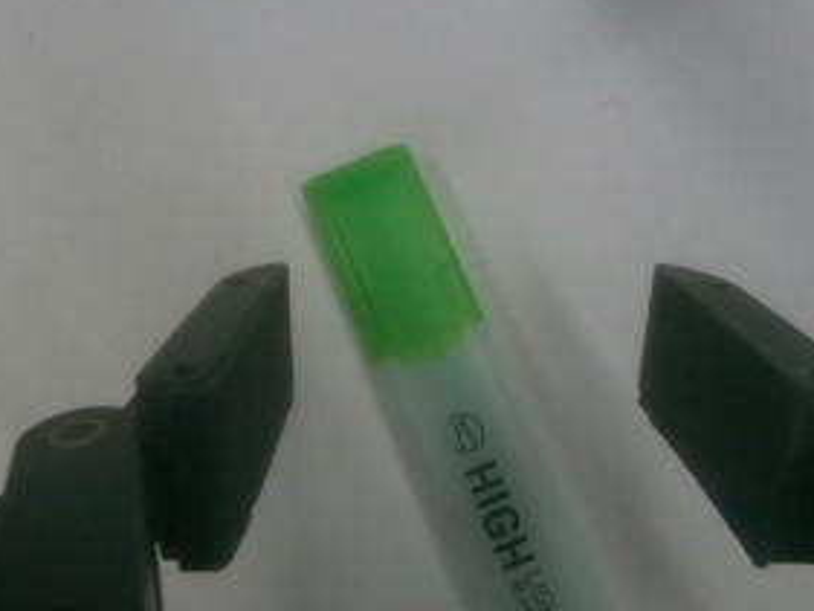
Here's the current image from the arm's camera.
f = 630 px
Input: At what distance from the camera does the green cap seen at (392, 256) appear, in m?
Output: 0.124 m.
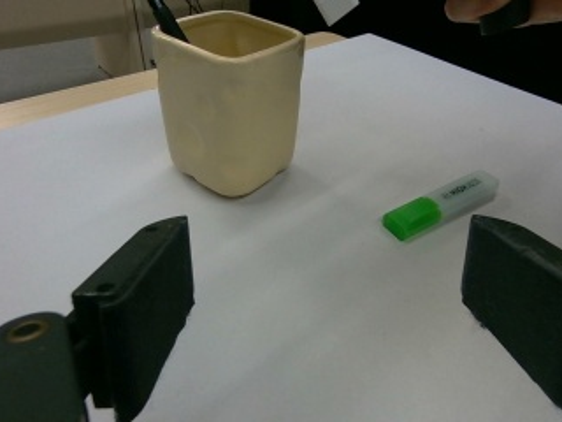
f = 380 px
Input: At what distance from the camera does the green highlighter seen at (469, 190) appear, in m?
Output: 0.318 m.
